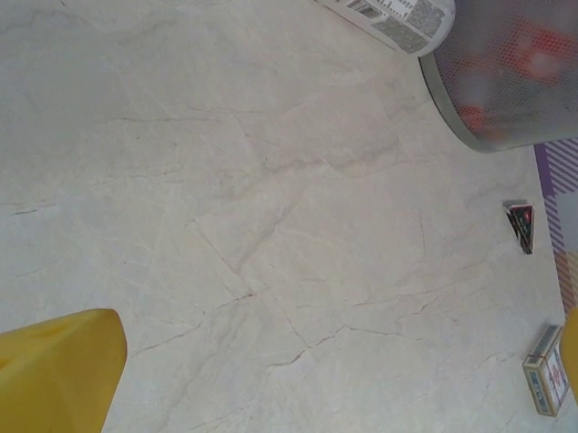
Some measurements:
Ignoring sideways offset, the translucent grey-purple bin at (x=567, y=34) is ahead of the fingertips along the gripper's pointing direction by 28.9 centimetres.
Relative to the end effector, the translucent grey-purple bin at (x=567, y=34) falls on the right.
